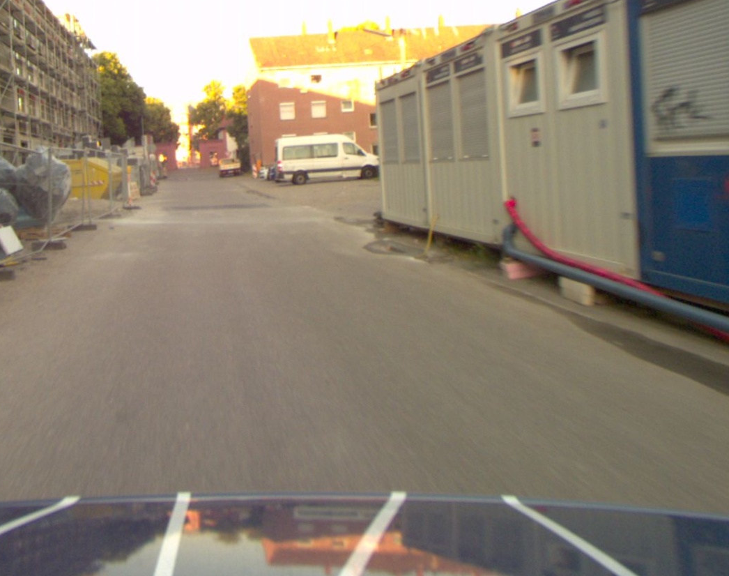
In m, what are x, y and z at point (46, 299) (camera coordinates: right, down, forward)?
(-4.05, 0.23, 7.52)

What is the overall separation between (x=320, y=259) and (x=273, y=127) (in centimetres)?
4570

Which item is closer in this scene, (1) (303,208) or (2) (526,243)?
(2) (526,243)

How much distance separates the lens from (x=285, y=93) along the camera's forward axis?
53707 millimetres

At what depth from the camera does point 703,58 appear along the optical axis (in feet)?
17.9

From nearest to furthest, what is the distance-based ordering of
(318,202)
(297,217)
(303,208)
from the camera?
(297,217), (303,208), (318,202)

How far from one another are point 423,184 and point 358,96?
154ft

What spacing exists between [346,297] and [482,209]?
2441 millimetres

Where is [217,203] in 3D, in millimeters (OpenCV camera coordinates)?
(-5722, -3166, 23974)

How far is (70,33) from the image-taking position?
4440cm

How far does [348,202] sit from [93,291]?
49.0 ft

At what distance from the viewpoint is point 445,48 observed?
5805 cm

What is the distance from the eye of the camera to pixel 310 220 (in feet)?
56.7

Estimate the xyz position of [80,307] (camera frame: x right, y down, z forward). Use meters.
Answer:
(-3.36, 0.31, 7.12)

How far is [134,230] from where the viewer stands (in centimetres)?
1517

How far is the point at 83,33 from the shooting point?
53.1 metres

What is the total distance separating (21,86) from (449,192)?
1291 inches

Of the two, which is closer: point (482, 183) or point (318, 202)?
point (482, 183)

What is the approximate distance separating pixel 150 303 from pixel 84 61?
162ft

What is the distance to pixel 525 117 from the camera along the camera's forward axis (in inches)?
312

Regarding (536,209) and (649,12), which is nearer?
(649,12)

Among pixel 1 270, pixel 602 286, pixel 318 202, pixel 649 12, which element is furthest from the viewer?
pixel 318 202

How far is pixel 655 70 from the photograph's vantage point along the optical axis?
5915 millimetres
